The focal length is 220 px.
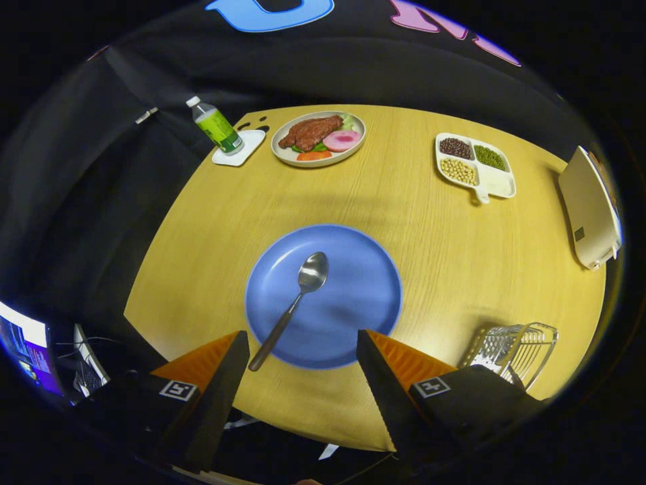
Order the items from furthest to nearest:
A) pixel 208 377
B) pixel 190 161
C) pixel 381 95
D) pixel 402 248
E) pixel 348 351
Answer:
pixel 190 161 > pixel 381 95 > pixel 402 248 > pixel 348 351 > pixel 208 377

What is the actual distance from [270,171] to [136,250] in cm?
71.2

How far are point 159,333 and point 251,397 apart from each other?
23.9 centimetres

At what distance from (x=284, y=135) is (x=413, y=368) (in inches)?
20.82

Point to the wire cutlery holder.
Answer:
(515, 346)

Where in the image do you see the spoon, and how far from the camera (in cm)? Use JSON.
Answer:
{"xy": [293, 304], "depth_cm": 27.1}

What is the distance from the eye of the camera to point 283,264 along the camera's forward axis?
0.985ft

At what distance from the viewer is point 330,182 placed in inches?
14.54

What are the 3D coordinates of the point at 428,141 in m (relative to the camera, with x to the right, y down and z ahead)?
(0.218, -0.235, 0.368)

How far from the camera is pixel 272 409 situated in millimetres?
215

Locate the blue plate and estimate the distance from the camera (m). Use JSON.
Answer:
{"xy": [353, 297], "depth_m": 0.266}

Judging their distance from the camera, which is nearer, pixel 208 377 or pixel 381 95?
pixel 208 377

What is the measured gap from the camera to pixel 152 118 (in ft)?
1.74

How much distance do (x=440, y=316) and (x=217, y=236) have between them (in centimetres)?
38.7

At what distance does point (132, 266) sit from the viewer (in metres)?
0.64

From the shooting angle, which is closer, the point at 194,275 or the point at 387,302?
the point at 387,302

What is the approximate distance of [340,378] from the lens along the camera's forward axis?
0.22m

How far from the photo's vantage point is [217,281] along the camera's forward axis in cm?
32.9

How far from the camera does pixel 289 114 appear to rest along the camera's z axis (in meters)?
0.54

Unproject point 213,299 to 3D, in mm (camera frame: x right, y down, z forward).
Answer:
(-176, 105, 315)
